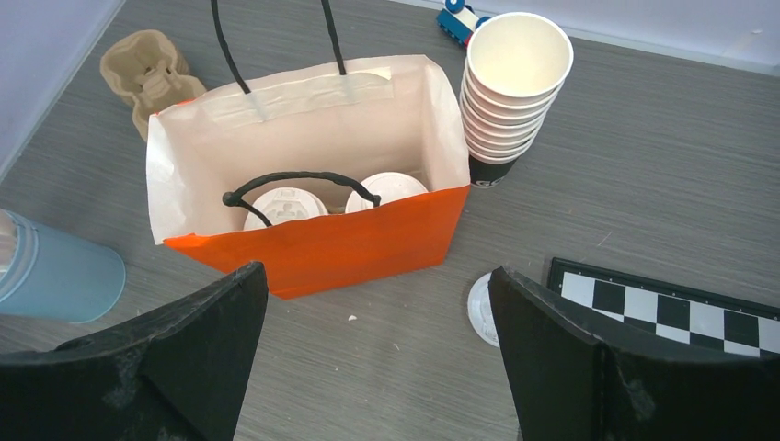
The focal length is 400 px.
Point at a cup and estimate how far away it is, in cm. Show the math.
Location: (521, 50)
Edge pixels: (466, 58), (572, 58)
Apparent span = 572 − 466 = 106 px
Physical span ≈ 8.9 cm
Depth = focal length × physical span / apparent span = 400 × 8.9 / 106 = 33.6 cm
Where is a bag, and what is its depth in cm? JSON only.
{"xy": [364, 123], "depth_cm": 36.8}
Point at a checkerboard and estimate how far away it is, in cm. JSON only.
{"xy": [697, 317], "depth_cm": 45.1}
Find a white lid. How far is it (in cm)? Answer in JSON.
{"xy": [285, 204], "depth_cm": 40.5}
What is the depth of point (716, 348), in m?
0.439
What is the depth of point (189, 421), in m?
0.091
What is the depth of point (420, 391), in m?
0.466
